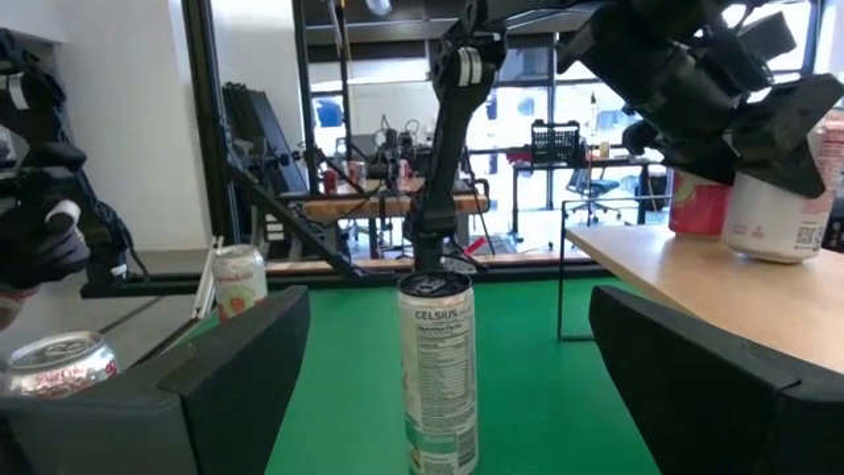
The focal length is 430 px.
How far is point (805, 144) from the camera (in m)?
0.307
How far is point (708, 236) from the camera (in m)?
0.434
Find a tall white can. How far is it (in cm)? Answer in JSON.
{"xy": [435, 292], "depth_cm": 27.5}
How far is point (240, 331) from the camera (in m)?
0.078
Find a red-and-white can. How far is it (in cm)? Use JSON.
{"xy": [702, 195], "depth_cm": 42.6}
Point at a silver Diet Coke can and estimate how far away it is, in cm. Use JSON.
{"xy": [62, 363], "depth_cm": 30.5}
